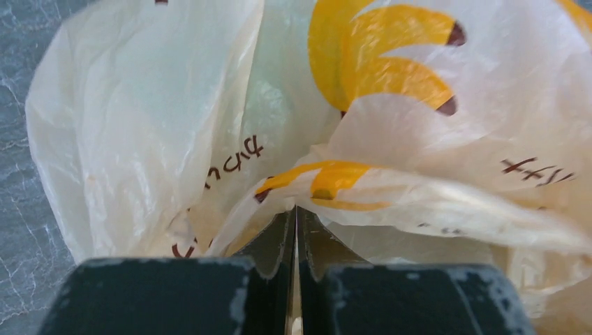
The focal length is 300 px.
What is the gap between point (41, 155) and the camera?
15.7 cm

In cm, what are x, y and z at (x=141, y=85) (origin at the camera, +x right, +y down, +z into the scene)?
(-7.9, -4.1, 14.8)

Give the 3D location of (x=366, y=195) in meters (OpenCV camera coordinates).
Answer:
(0.024, 0.010, 0.110)

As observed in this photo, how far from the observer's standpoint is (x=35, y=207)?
161 millimetres

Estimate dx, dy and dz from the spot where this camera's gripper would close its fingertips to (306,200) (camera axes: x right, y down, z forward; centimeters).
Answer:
(0.4, -0.6, -3.1)

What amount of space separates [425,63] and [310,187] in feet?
0.254

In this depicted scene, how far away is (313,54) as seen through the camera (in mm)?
158

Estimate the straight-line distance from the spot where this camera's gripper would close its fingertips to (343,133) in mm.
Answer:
42

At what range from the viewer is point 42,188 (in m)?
0.161

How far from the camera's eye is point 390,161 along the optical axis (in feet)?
0.450

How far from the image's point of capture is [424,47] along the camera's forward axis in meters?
0.135

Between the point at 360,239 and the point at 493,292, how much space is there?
150mm

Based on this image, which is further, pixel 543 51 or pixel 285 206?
pixel 543 51

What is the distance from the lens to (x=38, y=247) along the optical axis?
0.161 m

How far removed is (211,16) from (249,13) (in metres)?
0.019

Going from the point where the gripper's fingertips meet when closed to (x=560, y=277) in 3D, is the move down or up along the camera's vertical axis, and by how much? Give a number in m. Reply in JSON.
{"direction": "down", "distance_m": 0.038}

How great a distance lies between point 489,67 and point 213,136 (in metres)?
0.139

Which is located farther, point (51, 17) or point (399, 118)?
point (51, 17)

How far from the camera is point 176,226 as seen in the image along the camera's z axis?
0.515 feet

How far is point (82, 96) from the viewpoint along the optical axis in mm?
149

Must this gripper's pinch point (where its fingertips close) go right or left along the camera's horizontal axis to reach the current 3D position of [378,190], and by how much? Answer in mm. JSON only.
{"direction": "right", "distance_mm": 30}

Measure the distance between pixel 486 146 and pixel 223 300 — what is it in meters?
0.149

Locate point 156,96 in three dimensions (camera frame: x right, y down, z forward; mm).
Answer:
(-71, -36, 148)

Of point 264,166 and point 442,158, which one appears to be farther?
point 264,166

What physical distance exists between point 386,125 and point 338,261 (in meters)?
0.079
